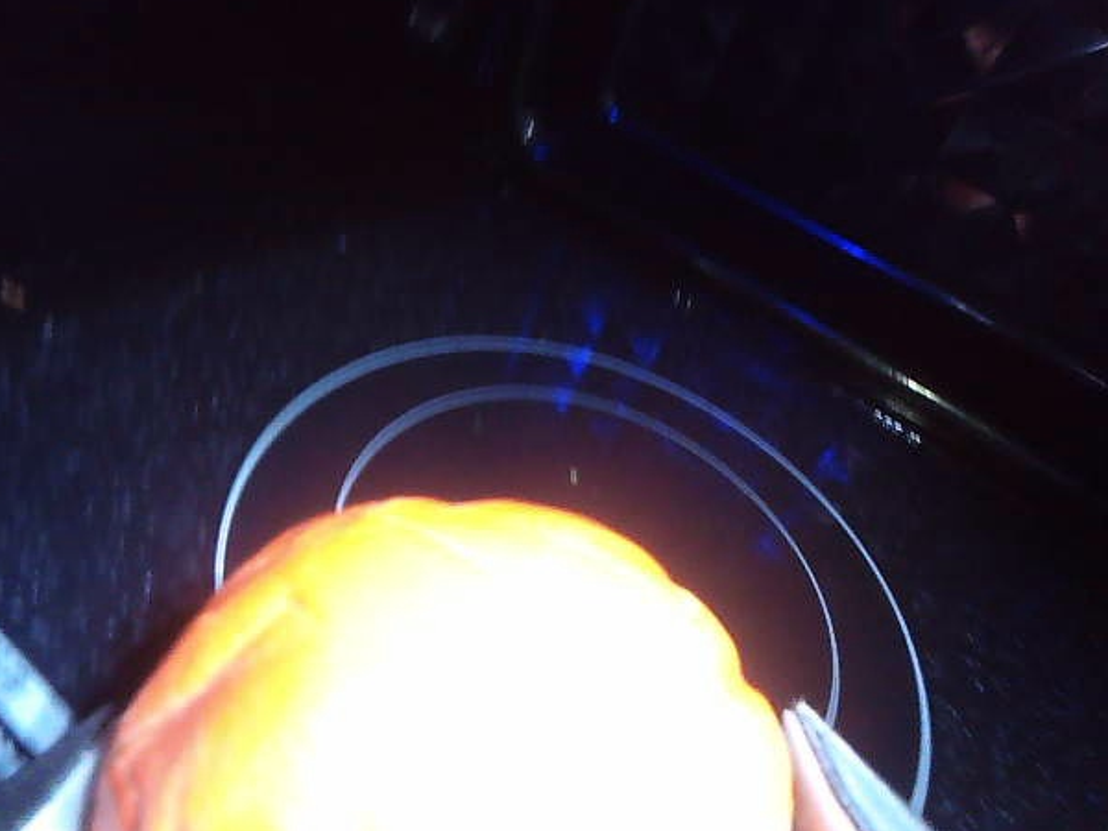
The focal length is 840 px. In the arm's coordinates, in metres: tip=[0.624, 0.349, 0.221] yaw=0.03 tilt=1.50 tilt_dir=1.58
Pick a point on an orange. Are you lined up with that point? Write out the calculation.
Orange: at (466, 656)
Spot straight below the gripper: (454, 721)
Offset right in the image ~ -0.004 m
Offset up in the image ~ -0.008 m, after correcting for the viewing angle (in raw pixels, the point is above the landing spot)
Image right, in the arm's axes = (cos(yaw), sin(yaw)) = (cos(0.03), sin(0.03)) = (1.000, 0.030)
Image up, in the arm's axes = (-sin(yaw), cos(yaw)) = (-0.030, 1.000)
Move = offset right * image right + offset up * image up = -0.004 * (1.000, 0.030) + (-0.008) * (-0.030, 1.000) = (-0.004, -0.008) m
New position = tip + move = (0.624, 0.349) + (-0.004, -0.008) = (0.620, 0.341) m
Distance to move = sqrt((-0.004)**2 + (-0.008)**2) = 0.009 m
Lined up (within 0.02 m)? 0.009 < 0.02, so yes
